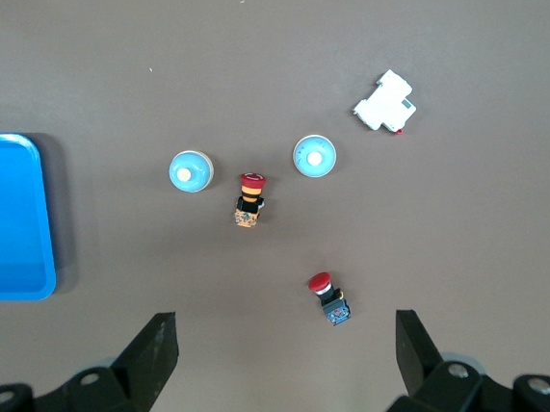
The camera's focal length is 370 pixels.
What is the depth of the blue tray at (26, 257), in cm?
58.6
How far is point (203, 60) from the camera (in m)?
0.546
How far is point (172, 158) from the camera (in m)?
0.572
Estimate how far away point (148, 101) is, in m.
0.558
